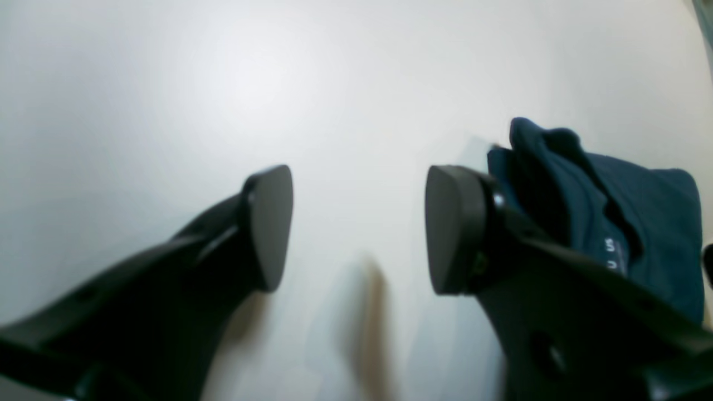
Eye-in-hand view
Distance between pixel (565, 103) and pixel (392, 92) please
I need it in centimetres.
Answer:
Looks like 16.2 centimetres.
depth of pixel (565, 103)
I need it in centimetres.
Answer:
Pixel (565, 103) sits about 24.8 centimetres away.
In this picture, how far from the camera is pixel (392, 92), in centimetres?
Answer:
It's roughly 18.5 centimetres from the lens.
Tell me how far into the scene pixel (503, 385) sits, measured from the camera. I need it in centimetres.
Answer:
Approximately 18.1 centimetres.
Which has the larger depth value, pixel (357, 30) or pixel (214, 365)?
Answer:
Pixel (357, 30) is more distant.
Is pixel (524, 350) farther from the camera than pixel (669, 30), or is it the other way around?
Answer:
Pixel (669, 30) is the farther one.
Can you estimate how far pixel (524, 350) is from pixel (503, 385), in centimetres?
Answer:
That's roughly 13.9 centimetres.
